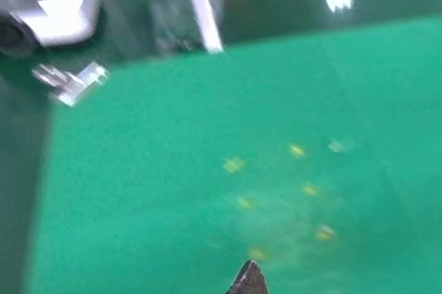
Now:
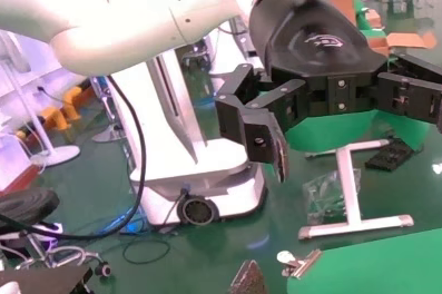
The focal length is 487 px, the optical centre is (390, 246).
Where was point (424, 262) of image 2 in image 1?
[242, 82]
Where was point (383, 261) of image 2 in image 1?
[187, 81]
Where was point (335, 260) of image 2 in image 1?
[121, 79]
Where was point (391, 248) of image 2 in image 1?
[200, 65]
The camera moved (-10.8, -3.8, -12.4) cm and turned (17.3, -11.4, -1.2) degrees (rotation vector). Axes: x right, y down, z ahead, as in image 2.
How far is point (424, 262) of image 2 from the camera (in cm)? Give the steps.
In image 1: (242, 82)
Lens distortion: small
Without the rotation = (242, 82) rotated by (-17.3, 11.4, 1.2) degrees = (350, 237)
Disparity in x = 350 − 424 = -74 px
Pixels from centre = 350 − 390 = -40 px
Depth = (focal length × move right − pixels from centre × move ahead) ÷ disparity = (487 × (-10.8) − (-40) × (-12.4)) ÷ (-74) = (-5259.6 − 496) ÷ (-74) = -5755.6 ÷ (-74) = 77.8 cm
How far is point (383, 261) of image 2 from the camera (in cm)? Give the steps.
In image 1: (187, 81)
Lens distortion: small
Without the rotation = (187, 81) rotated by (-17.3, 11.4, 1.2) degrees = (303, 236)
Disparity in x = 303 − 383 = -80 px
Pixels from centre = 303 − 390 = -87 px
Depth = (focal length × move right − pixels from centre × move ahead) ÷ disparity = (487 × (-10.8) − (-87) × (-12.4)) ÷ (-80) = (-5259.6 − 1078.8) ÷ (-80) = -6338.4 ÷ (-80) = 79.2 cm
